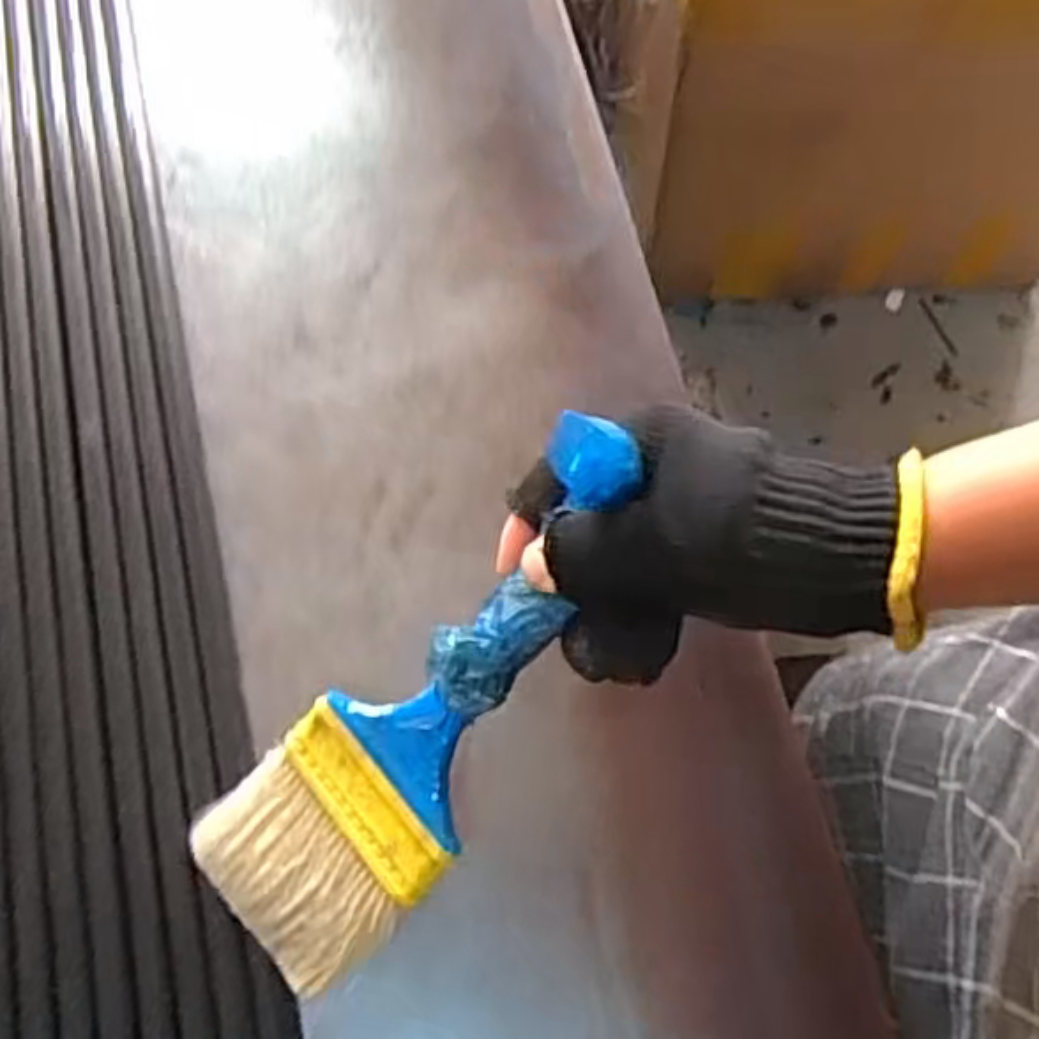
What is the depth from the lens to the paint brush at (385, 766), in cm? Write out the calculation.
Edge pixels: (643, 464), (234, 918)
Actual size across the line of sight ≈ 20.2 cm
Apparent size = √((643 − 234)² + (918 − 464)²) = 611 px
Focal length ≈ 1100 px
Depth = focal length × actual size ÷ apparent size = 1100 × 20.2 ÷ 611 = 36.4 cm
